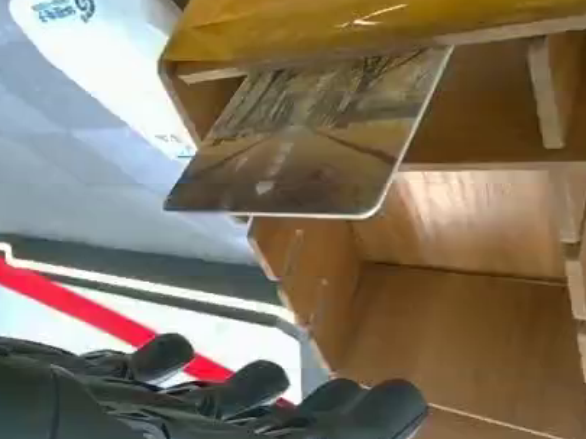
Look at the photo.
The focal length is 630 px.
Depth to the card at <313, 136>, please. Report lengths in mm.
126 mm

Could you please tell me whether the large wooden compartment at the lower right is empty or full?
The large wooden compartment at the lower right looks empty.

Work out how far the spot at pixel <51, 139> is from the camera's viewpoint. Report lengths in mm.
2614 mm

Work out how far the point at <100, 35> is from the spot at pixel <238, 44>. Report lengths in mm.
101 mm

Estimate the real-world distance between the card at <313, 136> and the divider at <556, 85>. Report lengths in mm.
47 mm

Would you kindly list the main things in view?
A wooden compartment unit, a picture card, black gripper fingers, a white package and a red stripe.

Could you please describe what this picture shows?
Black gripper fingers are seen in front of a wooden unit with compartments, where a card printed with a scene sticks out of an upper slot, with a white package to the left.

